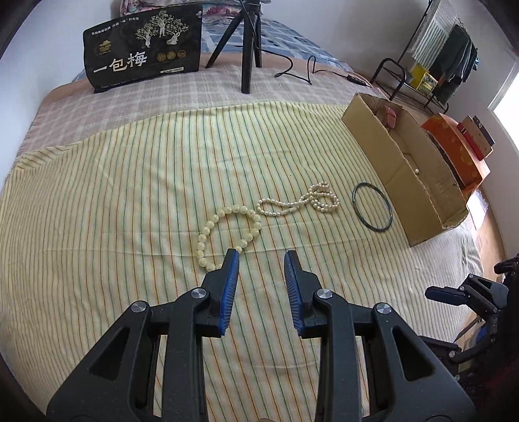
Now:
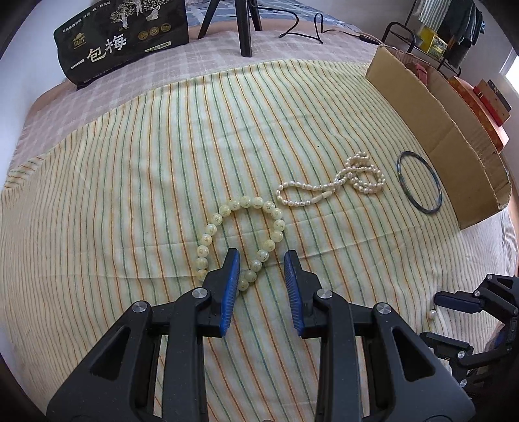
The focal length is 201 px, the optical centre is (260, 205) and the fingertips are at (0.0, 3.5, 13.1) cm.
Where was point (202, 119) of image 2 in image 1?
[207, 145]
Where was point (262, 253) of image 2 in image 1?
[243, 241]
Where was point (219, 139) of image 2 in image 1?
[219, 162]
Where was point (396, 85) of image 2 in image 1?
[364, 128]
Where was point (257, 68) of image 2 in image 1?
[253, 107]
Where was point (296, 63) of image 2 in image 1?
[284, 105]
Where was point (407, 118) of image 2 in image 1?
[370, 156]
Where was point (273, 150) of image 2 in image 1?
[257, 175]
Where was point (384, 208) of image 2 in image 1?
[336, 223]
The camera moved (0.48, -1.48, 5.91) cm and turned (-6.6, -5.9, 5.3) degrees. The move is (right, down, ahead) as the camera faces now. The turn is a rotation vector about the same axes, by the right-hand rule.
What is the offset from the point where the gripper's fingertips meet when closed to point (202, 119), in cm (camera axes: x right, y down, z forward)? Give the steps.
Match in image 1: (207, 145)
Lens distortion: too large to triangulate
Depth ≈ 15.9 cm
Right of the camera ≈ -5.1 cm
Down from the camera ≈ -7.5 cm
From the fingertips = (right, down, depth) - fingertips = (-5.1, -7.5, 15.9) - (0.0, 3.5, 13.1) = (-5.1, -11.0, 2.8) cm
Between the fingers? no
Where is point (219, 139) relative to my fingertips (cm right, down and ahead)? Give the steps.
Match in image 1: (219, 162)
Lens distortion: too large to triangulate
Depth ≈ 15.1 cm
Right of the camera ≈ -3.3 cm
Down from the camera ≈ -5.3 cm
From the fingertips = (right, down, depth) - fingertips = (-3.3, -5.3, 15.1) - (0.0, 3.5, 13.1) = (-3.3, -8.8, 2.0) cm
Between the fingers? no
